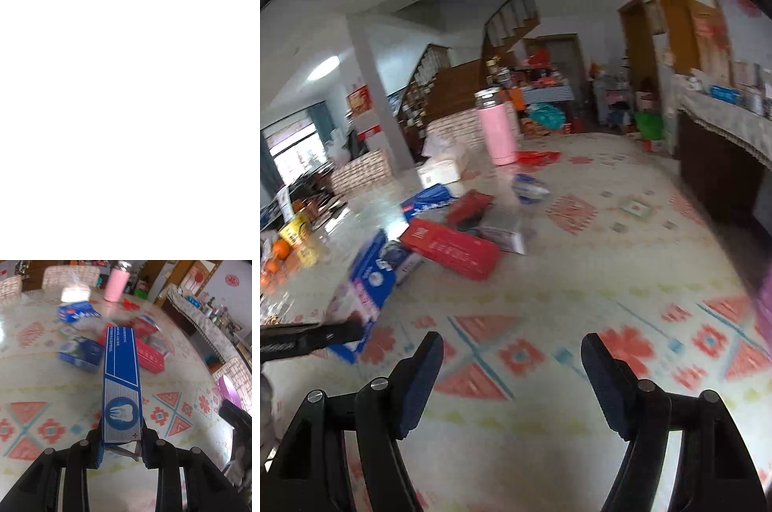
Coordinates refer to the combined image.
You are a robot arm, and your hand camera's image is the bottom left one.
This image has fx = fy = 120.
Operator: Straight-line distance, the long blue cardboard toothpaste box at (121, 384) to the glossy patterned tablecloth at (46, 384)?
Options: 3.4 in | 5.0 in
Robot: 5.0 in
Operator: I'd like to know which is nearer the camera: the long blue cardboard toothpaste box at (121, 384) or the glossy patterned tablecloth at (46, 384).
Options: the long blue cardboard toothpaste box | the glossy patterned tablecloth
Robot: the long blue cardboard toothpaste box
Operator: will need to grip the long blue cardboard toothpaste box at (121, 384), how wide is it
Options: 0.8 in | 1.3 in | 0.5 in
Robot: 1.3 in
